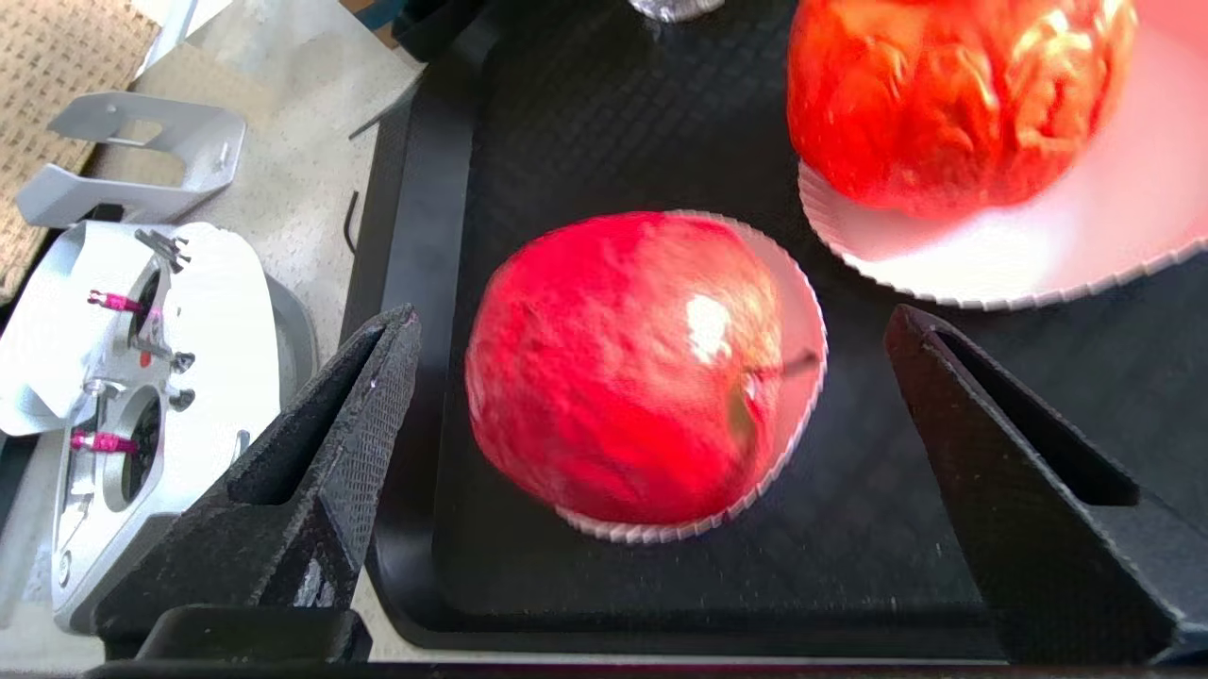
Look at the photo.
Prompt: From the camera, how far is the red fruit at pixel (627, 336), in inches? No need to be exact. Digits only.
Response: 5

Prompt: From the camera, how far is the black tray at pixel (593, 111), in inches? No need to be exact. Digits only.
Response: 11

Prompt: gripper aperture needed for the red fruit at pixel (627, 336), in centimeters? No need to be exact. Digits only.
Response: 7

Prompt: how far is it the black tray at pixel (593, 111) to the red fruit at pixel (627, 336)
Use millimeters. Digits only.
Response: 181

